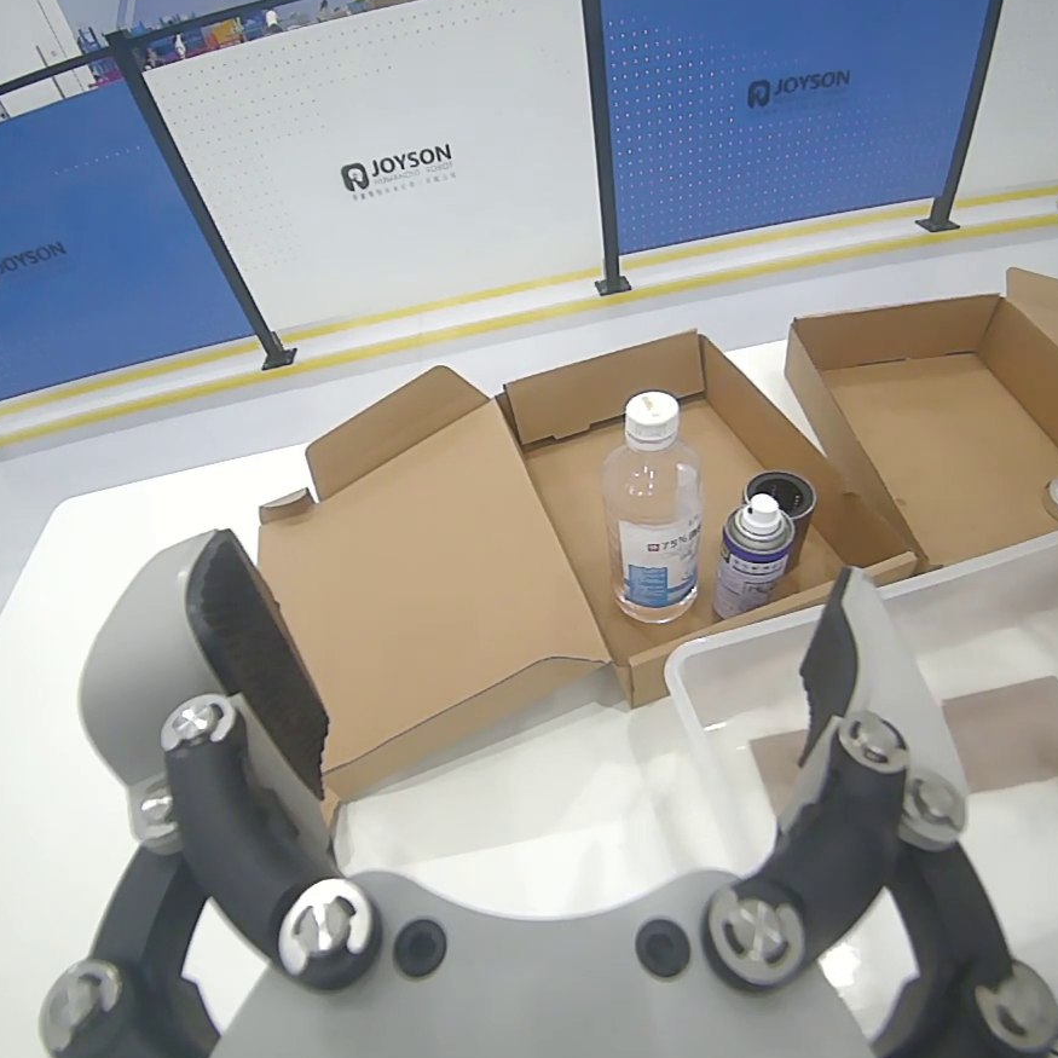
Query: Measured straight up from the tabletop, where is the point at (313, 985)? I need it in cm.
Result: 32.6
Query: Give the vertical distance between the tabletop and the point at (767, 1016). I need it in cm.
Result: 31.9
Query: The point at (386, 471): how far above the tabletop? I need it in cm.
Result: 3.2
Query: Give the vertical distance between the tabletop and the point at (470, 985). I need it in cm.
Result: 32.2
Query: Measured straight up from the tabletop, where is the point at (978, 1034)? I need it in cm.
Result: 30.6
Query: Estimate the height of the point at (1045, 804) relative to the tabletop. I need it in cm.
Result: 0.0
